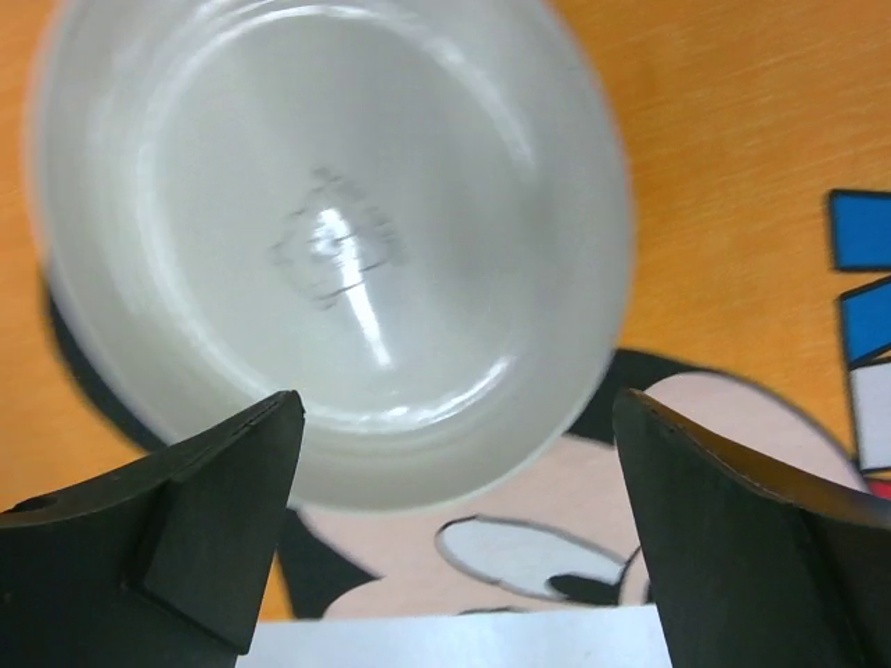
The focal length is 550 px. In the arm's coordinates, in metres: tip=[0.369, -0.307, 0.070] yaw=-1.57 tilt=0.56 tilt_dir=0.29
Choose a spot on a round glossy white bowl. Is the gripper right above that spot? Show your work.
Round glossy white bowl: pixel (327, 237)
Going straight down, the gripper lands at: (482, 344)
Error right in the image ≈ -0.055 m
Error up in the image ≈ 0.037 m
Image right, in the arm's axes = (cos(yaw), sin(yaw)) = (cos(-1.57), sin(-1.57)) = (0.001, -1.000)
Image up, in the arm's axes = (-sin(yaw), cos(yaw)) = (1.000, 0.001)
Move = error right * image right + error up * image up = -0.055 * (0.001, -1.000) + 0.037 * (1.000, 0.001) = (0.037, 0.055) m
Goal = tip + move = (0.369, -0.307) + (0.037, 0.055) = (0.406, -0.252) m
Distance to move = sqrt(0.037^2 + 0.055^2) = 0.066 m
Lined up (within 0.02 m)? 0.066 >= 0.02, so no
